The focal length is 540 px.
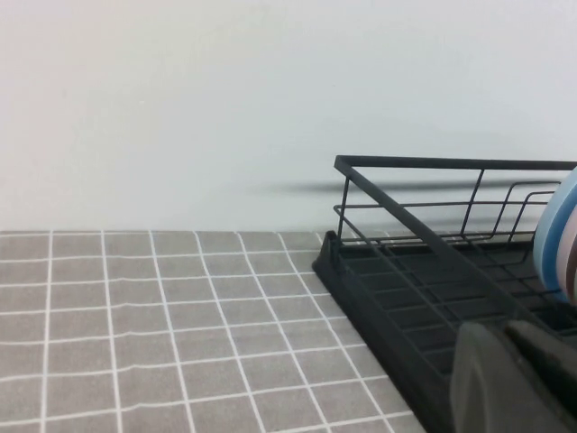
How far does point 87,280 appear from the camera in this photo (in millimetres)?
493

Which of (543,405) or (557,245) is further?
(557,245)

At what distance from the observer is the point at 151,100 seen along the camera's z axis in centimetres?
52.1

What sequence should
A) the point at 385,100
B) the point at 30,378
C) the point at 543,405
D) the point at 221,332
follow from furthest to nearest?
1. the point at 385,100
2. the point at 221,332
3. the point at 30,378
4. the point at 543,405

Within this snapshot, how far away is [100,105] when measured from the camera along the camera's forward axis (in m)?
0.511

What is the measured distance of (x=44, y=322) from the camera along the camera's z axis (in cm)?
43.8

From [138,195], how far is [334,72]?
238mm

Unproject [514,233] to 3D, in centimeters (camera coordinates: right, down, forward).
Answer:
(28.9, 1.2, 69.2)

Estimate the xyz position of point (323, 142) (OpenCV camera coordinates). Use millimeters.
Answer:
(42, -90, 595)

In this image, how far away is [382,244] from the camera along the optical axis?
2.089ft

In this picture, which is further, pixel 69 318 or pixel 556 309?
pixel 556 309

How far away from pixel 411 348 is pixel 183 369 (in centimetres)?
18.3

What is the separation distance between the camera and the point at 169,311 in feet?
1.574

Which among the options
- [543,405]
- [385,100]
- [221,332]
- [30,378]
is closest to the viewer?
[543,405]

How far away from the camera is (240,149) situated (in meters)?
0.572

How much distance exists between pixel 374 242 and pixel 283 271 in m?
0.139

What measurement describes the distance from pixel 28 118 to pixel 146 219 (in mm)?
150

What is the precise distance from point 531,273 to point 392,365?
0.267m

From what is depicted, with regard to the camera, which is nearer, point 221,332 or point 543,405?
point 543,405

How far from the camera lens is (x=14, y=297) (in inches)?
17.98

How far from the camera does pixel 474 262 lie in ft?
2.076

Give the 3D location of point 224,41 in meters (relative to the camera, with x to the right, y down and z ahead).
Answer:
(-0.056, -0.171, 0.512)

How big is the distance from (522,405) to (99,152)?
512mm
